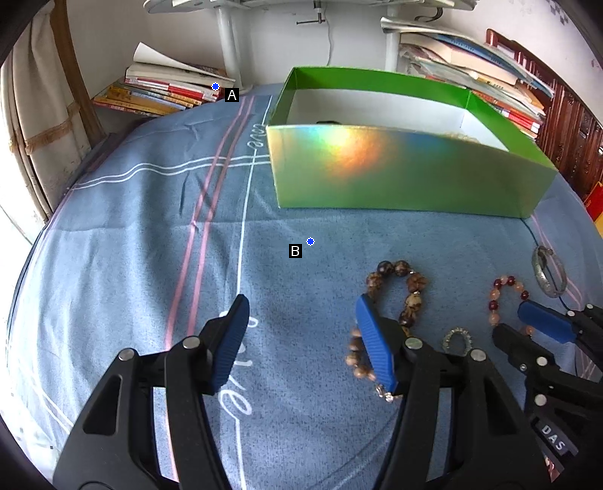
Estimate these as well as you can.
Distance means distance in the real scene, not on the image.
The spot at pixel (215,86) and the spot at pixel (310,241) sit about 383 mm from each other.
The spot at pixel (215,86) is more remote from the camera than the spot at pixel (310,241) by 179 mm.
